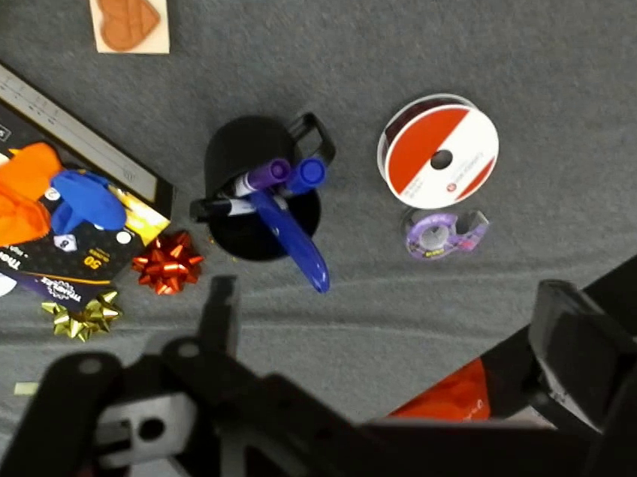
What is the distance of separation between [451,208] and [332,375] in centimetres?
25.6

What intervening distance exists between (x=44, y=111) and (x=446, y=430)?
0.399 meters

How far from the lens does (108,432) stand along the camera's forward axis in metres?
0.096

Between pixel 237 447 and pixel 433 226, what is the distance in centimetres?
47.3

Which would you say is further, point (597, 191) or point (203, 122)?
point (597, 191)

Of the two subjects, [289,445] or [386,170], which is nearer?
[289,445]

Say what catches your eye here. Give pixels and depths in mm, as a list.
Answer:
- red ribbon spool [444,155]: 481 mm
- black mug [249,147]: 402 mm
- blue-capped marker [307,175]: 304 mm
- dark grey table [598,118]: 515 mm

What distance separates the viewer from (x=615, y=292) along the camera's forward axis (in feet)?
3.208

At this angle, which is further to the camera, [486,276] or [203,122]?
[486,276]

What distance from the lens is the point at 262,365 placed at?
638mm

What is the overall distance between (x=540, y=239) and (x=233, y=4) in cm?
38.7

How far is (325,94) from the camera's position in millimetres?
458

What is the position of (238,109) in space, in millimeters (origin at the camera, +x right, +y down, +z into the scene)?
(-66, -107, 453)

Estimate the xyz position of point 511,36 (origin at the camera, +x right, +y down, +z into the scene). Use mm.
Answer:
(155, -164, 456)

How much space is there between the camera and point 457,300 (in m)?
0.622

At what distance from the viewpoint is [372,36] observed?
43.7cm

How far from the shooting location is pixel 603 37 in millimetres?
470

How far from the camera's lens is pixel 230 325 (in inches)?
5.00
